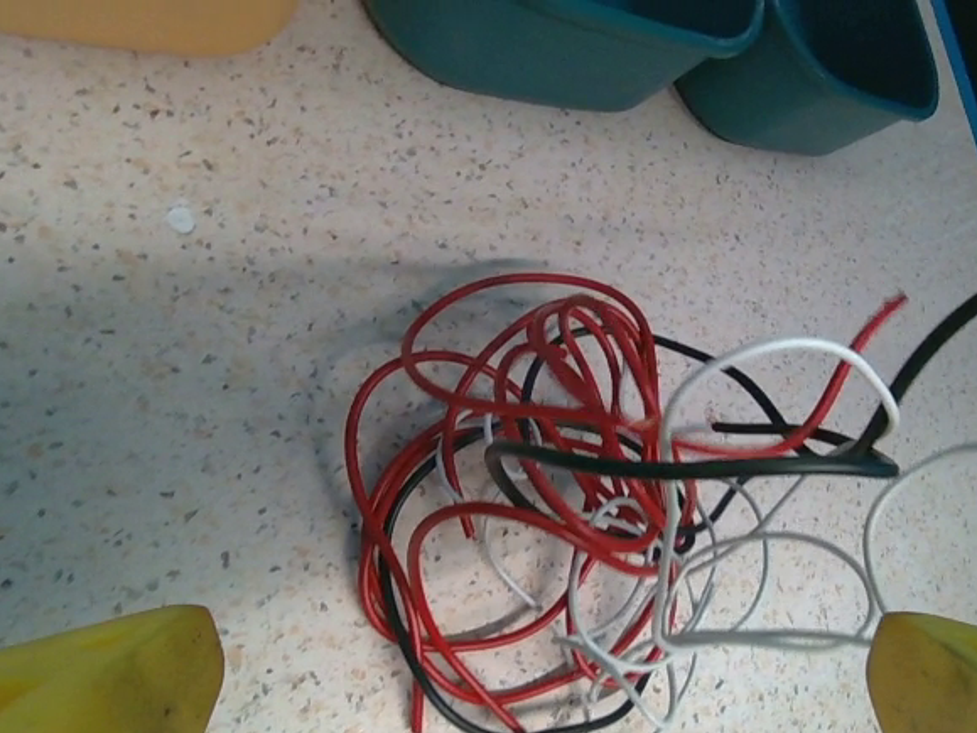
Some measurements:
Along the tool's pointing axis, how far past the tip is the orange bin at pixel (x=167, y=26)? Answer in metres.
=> About 0.127 m.
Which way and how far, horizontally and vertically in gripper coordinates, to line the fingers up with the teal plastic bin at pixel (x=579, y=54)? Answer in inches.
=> 0.4 in right, 3.1 in up.
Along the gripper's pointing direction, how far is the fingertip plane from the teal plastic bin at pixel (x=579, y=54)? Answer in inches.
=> About 7.4 in.
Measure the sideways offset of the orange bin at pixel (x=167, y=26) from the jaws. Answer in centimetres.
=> 9.9 cm left.
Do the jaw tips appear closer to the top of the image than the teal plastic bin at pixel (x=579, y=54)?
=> No.
